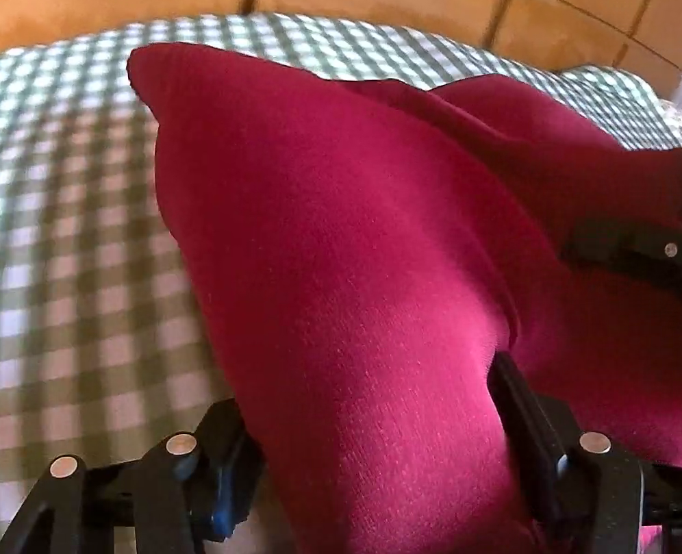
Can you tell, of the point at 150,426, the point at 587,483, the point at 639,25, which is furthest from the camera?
the point at 639,25

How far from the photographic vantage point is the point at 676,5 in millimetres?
555

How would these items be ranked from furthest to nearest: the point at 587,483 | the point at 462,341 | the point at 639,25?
1. the point at 639,25
2. the point at 462,341
3. the point at 587,483

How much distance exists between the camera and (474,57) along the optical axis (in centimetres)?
45.7

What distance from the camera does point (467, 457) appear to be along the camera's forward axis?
76 mm

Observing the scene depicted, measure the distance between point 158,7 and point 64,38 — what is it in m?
0.119

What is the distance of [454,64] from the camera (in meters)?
0.418

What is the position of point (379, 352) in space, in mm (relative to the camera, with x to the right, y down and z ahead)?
(8, 15, 83)

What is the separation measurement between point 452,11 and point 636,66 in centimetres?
53.1

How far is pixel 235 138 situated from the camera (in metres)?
0.114

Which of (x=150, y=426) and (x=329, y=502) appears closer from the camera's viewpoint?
(x=329, y=502)

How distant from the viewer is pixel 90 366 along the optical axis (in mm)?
166

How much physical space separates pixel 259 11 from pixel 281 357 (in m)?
0.460

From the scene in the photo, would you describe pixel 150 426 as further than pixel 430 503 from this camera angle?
Yes

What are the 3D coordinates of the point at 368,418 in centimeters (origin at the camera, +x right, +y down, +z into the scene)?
(0.5, 2.7, 7.6)

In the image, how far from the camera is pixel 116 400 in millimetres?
161

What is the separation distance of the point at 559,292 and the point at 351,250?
0.082m

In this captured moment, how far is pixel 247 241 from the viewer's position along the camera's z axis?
0.100 m

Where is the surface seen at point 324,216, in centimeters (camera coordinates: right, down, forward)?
(-0.4, -1.4, 9.7)

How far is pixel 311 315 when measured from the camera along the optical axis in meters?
0.087

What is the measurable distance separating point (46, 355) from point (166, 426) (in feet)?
0.231

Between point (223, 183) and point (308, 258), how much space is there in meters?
0.037

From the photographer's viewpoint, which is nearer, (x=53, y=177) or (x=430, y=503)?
(x=430, y=503)
